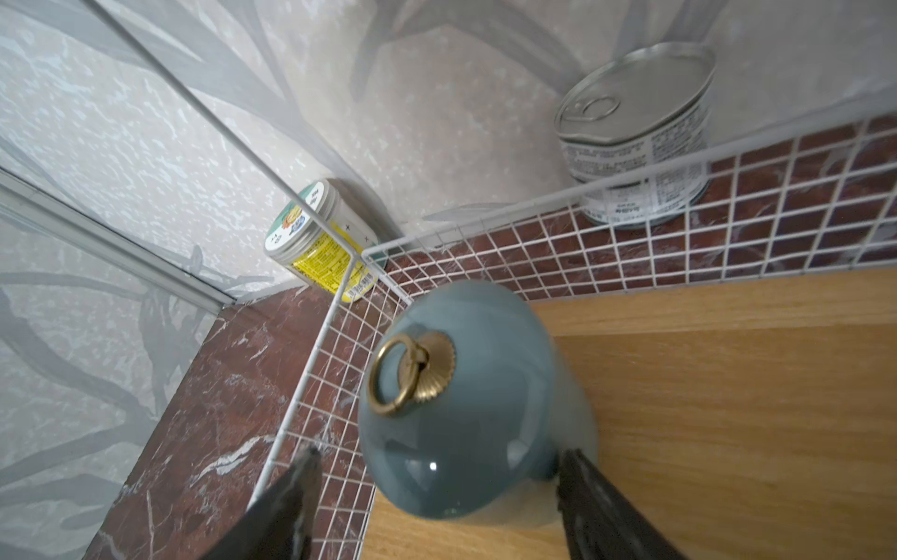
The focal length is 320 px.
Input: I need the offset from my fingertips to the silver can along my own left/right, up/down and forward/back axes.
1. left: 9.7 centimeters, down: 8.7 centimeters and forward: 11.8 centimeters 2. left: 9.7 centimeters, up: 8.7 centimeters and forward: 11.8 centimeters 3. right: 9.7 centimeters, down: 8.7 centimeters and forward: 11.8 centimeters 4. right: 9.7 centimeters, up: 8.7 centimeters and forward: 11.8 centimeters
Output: 4. right: 9.7 centimeters, up: 8.7 centimeters and forward: 11.8 centimeters
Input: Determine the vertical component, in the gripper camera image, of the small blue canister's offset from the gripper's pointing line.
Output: Up: 1.9 centimeters
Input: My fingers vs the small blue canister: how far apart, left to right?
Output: Right: 1.0 centimeters
